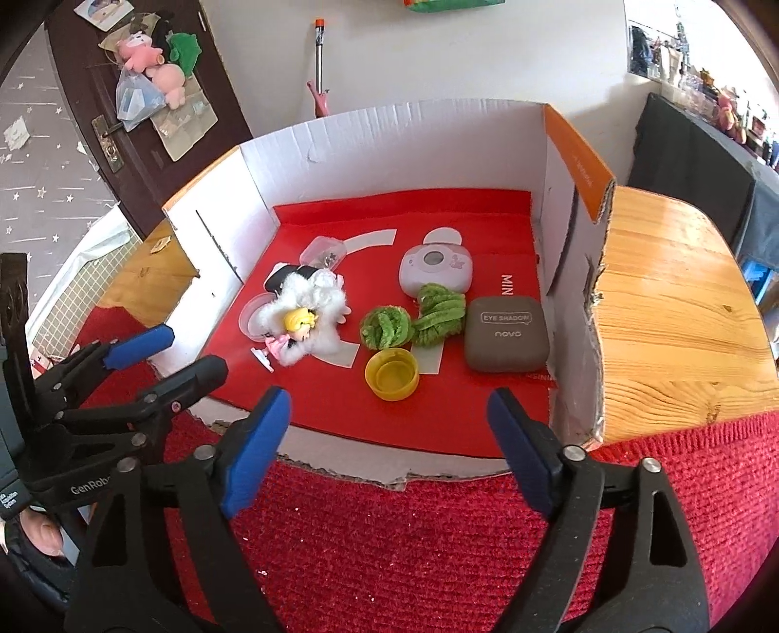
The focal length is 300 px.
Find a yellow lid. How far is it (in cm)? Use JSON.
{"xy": [390, 372], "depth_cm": 17.6}
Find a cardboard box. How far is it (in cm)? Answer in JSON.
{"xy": [453, 143], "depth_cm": 20.6}
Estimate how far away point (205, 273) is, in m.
0.225
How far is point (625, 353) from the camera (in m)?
0.152
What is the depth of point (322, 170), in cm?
25.3
